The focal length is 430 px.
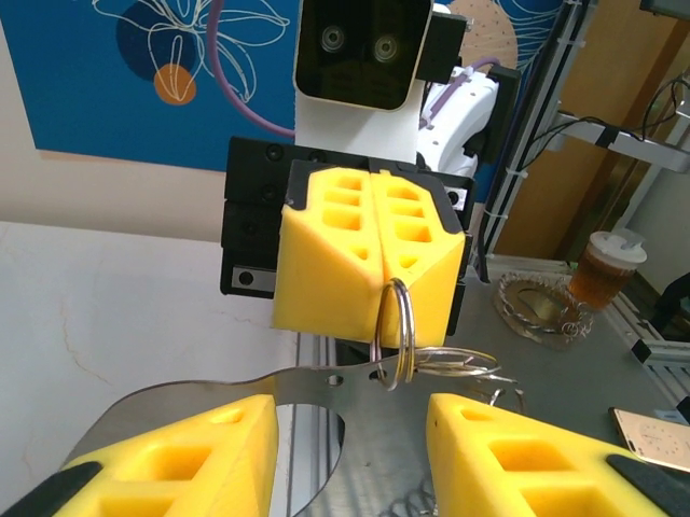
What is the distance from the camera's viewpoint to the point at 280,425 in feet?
1.623

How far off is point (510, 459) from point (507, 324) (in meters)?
0.677

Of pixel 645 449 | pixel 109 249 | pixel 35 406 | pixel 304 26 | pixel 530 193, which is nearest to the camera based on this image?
pixel 304 26

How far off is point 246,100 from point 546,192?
0.712 meters

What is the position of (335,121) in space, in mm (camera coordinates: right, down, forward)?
(-4, -53, 163)

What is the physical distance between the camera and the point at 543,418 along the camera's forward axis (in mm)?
556

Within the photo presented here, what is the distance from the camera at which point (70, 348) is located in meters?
0.533

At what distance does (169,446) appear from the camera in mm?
72

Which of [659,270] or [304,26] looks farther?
[659,270]

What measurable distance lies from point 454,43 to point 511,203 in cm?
65.4

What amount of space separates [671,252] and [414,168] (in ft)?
8.813

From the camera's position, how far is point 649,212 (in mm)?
2333

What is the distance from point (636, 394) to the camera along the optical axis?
0.616 metres

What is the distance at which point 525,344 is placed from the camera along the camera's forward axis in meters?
0.671

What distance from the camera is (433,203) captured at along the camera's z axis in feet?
0.430

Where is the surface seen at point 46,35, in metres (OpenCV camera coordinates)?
(-0.423, -0.316, 0.595)

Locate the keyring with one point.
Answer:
(404, 329)

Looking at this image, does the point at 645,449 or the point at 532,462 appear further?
the point at 645,449
